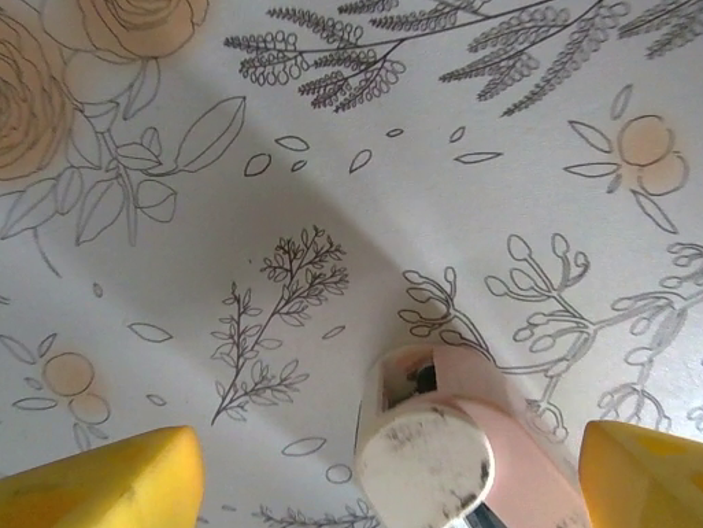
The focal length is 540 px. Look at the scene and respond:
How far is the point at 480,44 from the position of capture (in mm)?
100

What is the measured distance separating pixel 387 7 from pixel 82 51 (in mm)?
61

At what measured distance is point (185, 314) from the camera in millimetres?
124

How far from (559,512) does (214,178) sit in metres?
0.096

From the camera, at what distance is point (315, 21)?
0.334 feet

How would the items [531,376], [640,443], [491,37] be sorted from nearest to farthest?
[640,443], [491,37], [531,376]

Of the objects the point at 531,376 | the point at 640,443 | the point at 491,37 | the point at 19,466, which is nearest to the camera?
the point at 640,443

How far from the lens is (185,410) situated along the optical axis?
0.132 meters

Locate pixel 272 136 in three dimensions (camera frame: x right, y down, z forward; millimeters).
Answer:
(-16, -26, 109)

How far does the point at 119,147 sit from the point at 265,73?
3.5 centimetres

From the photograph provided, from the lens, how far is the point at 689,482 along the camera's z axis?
66 millimetres

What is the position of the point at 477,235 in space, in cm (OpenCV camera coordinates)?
(2.7, -0.6, 11.1)

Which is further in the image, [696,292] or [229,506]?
[229,506]

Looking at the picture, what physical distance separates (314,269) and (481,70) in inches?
2.10

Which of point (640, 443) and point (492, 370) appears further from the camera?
point (492, 370)

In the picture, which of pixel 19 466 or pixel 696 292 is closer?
pixel 696 292

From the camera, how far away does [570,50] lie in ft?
0.322

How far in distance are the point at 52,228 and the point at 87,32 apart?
0.042 meters

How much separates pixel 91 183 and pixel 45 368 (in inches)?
1.89

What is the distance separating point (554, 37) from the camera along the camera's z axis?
98 mm

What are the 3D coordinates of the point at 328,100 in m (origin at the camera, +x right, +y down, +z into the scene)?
(-0.005, -0.033, 0.106)

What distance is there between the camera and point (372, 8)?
100mm

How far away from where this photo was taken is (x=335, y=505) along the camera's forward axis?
5.34 inches
